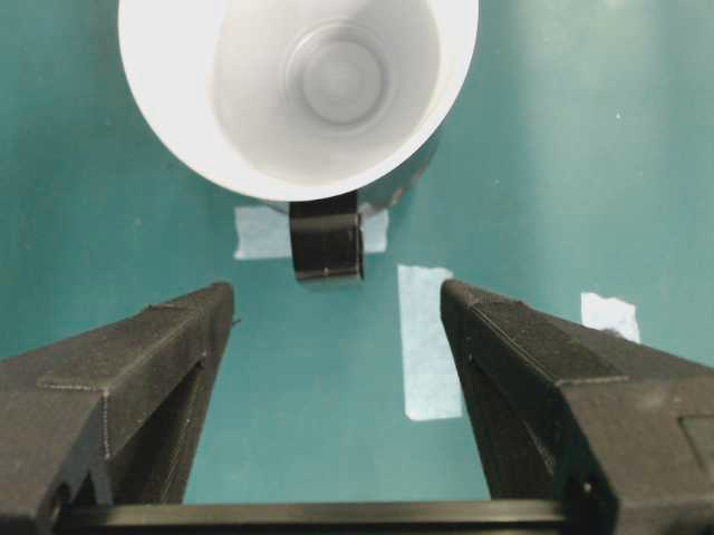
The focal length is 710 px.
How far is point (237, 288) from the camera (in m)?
0.23
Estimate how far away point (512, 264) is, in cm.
22.9
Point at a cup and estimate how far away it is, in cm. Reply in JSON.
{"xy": [301, 89], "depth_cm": 22.6}
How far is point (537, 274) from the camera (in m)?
0.23
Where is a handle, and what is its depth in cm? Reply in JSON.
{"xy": [327, 240], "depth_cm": 17.7}
